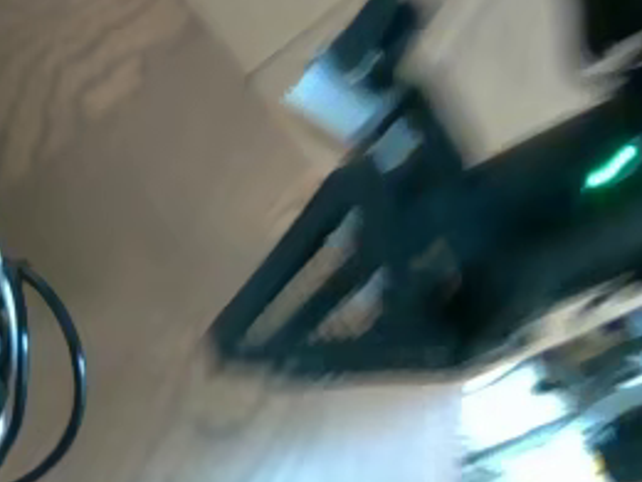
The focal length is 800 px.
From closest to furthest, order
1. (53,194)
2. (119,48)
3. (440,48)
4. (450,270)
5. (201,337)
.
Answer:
(450,270)
(53,194)
(201,337)
(119,48)
(440,48)

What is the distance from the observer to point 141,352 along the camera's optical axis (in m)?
0.478

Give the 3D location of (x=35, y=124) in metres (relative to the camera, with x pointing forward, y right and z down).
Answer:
(0.503, -0.184, -0.076)

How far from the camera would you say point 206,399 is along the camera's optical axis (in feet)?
1.673

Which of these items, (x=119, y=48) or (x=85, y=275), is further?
(x=119, y=48)

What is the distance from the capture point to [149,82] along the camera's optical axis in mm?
654

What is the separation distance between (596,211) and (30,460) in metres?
0.270

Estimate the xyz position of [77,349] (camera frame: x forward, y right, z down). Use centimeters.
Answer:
(42.7, -13.4, 5.9)

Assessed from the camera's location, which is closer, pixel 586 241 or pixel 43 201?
pixel 586 241

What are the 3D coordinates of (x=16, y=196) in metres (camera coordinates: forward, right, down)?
(0.453, -0.179, -0.028)

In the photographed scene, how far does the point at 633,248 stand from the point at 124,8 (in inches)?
20.92

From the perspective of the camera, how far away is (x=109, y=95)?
59.5 cm

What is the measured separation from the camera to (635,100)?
261mm

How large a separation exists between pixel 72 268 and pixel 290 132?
1.342 ft

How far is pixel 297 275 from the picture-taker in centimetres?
25.1

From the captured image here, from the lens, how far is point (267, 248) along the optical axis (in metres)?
0.683

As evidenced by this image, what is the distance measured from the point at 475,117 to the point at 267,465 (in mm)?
421

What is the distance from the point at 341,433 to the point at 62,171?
29.5 cm

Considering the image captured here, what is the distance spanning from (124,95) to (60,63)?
0.063 meters

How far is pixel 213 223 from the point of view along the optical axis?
626 millimetres

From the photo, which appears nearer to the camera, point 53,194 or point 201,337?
point 53,194

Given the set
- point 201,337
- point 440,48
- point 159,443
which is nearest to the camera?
point 159,443

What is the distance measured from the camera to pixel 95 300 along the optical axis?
467 millimetres
